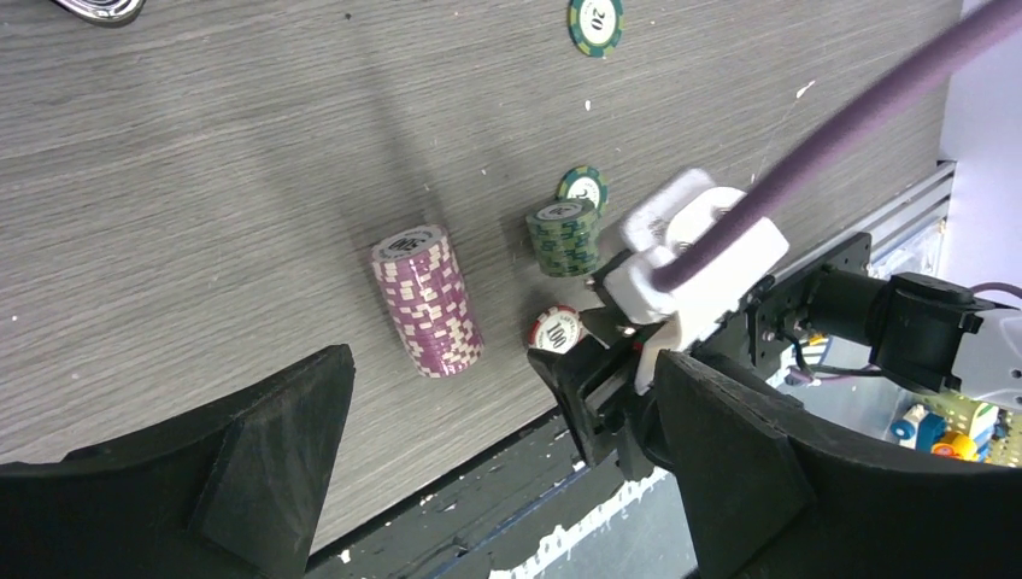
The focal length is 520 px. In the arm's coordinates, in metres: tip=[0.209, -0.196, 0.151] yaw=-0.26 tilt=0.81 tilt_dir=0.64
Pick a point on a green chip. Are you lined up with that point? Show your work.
Green chip: at (583, 186)
Spot straight below the gripper: (352, 264)
Error right in the picture ~ 0.145 m
Error up in the picture ~ 0.033 m
Picture right, in the arm's axes = (cos(yaw), sin(yaw)) = (cos(-0.26), sin(-0.26)) = (0.966, -0.257)
Picture up, in the arm's axes = (-sin(yaw), cos(yaw)) = (0.257, 0.966)
Move = error right * picture right + error up * picture up = 0.145 * (0.966, -0.257) + 0.033 * (0.257, 0.966) = (0.149, -0.005) m
Target = tip + move = (0.209, -0.196) + (0.149, -0.005) = (0.358, -0.201) m
Distance to move = sqrt(0.149**2 + (-0.005)**2) = 0.149 m
Lined up (within 0.02 m)? 0.149 >= 0.02, so no
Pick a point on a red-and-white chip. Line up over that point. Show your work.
Red-and-white chip: at (558, 332)
Spot straight below the gripper: (352, 264)
Error right in the picture ~ 0.130 m
Error up in the picture ~ -0.061 m
Picture right, in the arm's axes = (cos(yaw), sin(yaw)) = (cos(-0.26), sin(-0.26)) = (0.966, -0.257)
Picture up, in the arm's axes = (-sin(yaw), cos(yaw)) = (0.257, 0.966)
Move = error right * picture right + error up * picture up = 0.130 * (0.966, -0.257) + (-0.061) * (0.257, 0.966) = (0.110, -0.092) m
Target = tip + move = (0.209, -0.196) + (0.110, -0.092) = (0.319, -0.288) m
Distance to move = sqrt(0.110**2 + (-0.092)**2) = 0.143 m
Lined up already (within 0.02 m)? 0.143 >= 0.02, so no
